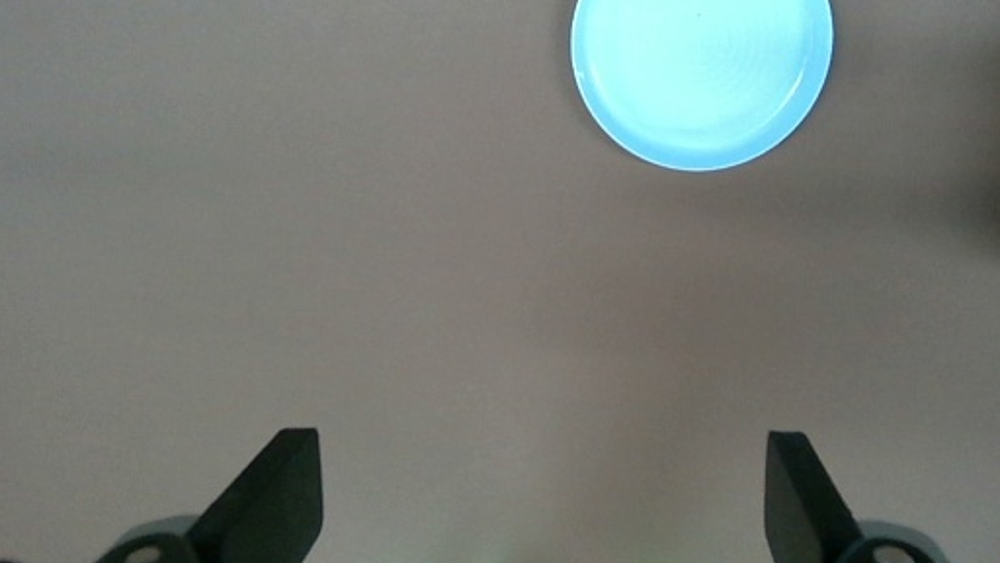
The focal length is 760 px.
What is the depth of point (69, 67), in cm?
58.3
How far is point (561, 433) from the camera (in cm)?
65.5
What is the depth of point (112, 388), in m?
0.664
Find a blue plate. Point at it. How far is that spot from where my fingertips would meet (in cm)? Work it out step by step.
Where the fingertips would meet: pixel (542, 474), depth ≈ 16.4 cm
Blue plate: pixel (704, 12), depth ≈ 54.4 cm
Forward = object depth - fingertip depth = 54.4 - 16.4 = 38.0 cm
Right of the fingertips ≈ 9.2 cm
Down from the fingertips ≈ -18.8 cm
Total distance = sqrt(forward^2 + right^2 + down^2) = sqrt(38.0^2 + 9.2^2 + (-18.8)^2) = 43.4 cm
